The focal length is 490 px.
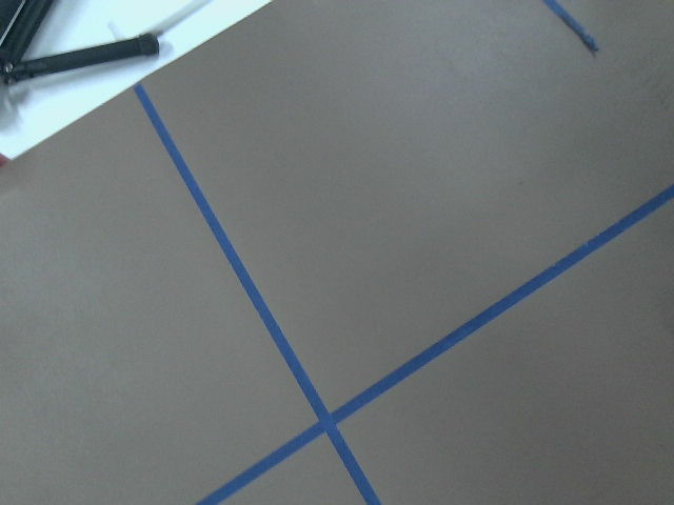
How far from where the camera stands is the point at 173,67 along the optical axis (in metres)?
0.532

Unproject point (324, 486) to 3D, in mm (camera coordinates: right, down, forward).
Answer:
(-10, 188, 398)

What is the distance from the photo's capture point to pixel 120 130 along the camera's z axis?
0.517 metres

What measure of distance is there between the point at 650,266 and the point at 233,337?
36.6 cm

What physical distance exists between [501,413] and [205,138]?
381mm

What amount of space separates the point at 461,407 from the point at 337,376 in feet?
0.347

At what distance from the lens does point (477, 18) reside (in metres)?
0.503

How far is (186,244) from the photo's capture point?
47.1 centimetres

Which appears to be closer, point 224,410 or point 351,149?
point 224,410

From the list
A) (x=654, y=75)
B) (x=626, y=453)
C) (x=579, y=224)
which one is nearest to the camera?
(x=626, y=453)

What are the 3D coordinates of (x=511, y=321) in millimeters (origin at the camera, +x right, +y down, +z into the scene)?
(148, 56, 416)

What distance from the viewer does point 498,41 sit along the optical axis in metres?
0.493

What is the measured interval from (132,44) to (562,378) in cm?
60.8

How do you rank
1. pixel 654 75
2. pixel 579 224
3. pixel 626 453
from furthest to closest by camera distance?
pixel 654 75 > pixel 579 224 > pixel 626 453

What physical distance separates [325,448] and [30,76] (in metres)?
0.595

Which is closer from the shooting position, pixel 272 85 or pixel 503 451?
pixel 503 451

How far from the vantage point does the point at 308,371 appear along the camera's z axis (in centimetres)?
42.5

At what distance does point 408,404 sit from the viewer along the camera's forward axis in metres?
0.408

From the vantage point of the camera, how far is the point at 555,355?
1.328 feet

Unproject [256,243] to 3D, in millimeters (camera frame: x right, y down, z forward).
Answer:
(-77, -11, 464)

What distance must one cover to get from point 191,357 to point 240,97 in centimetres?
26.8

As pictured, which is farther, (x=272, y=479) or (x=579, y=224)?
(x=579, y=224)

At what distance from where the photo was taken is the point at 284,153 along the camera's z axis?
0.487m
